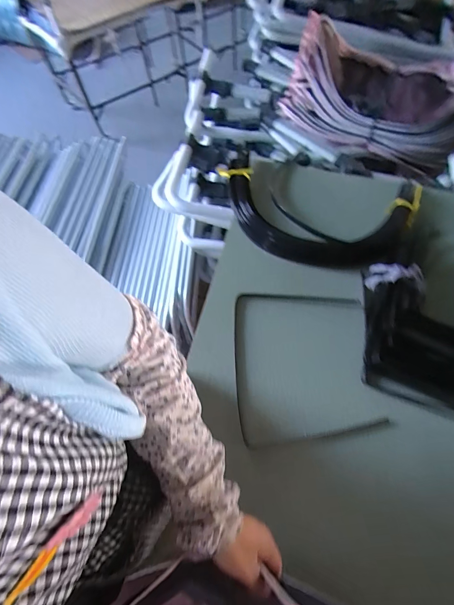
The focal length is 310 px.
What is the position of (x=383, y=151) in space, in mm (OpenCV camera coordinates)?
(506, -477, 996)

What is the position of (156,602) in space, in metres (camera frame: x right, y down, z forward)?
(-0.097, 0.418, 0.395)

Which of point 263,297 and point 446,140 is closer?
point 263,297

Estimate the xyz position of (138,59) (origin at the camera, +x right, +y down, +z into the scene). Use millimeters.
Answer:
(-583, -1644, 2349)

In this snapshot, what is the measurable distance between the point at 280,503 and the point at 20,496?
446 mm

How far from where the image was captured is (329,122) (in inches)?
41.41

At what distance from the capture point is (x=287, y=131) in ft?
3.598

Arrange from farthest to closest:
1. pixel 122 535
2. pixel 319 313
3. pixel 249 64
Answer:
pixel 249 64 → pixel 319 313 → pixel 122 535

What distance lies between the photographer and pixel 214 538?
29.8 cm

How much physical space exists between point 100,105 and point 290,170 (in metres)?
1.842

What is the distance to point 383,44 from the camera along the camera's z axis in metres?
1.155

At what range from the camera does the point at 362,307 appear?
64.2 cm

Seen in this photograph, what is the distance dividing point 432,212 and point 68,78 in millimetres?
2461

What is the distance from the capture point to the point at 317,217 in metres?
0.855

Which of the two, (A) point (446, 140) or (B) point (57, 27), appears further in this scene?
(B) point (57, 27)

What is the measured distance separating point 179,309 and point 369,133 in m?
0.819

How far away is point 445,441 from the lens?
494mm

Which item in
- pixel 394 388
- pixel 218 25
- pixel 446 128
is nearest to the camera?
pixel 394 388

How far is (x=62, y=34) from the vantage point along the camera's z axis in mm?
1937

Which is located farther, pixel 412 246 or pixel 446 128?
pixel 446 128

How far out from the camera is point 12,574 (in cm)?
17.8

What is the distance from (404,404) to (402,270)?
25.4 cm

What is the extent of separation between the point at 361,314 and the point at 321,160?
0.620 meters
